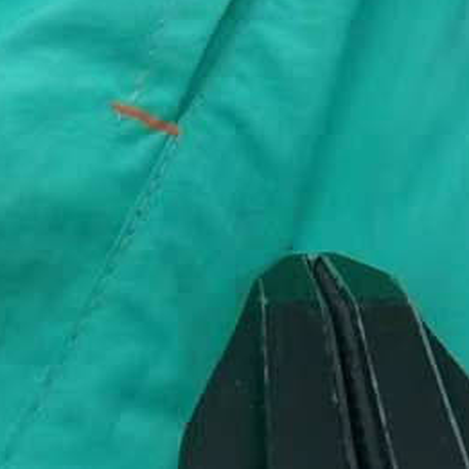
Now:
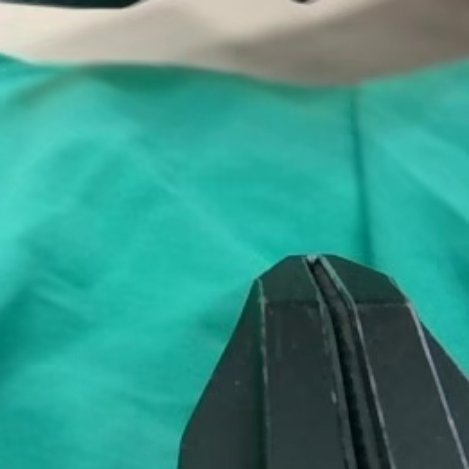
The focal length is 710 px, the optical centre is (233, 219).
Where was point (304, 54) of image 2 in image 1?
out of view
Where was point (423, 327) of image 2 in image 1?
on the gripper
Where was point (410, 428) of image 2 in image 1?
on the gripper
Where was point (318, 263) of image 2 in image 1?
on the gripper
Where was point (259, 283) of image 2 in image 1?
on the gripper
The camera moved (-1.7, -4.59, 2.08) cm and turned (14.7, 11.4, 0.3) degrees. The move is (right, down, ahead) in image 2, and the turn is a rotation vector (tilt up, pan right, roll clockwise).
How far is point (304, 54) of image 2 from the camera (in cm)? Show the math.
Same point in image 1: out of view, so can't triangulate
Estimated depth: about 21.6 cm
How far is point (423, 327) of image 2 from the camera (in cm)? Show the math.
Same point in image 1: it moves with the camera, so can't triangulate
Estimated depth: about 7.2 cm
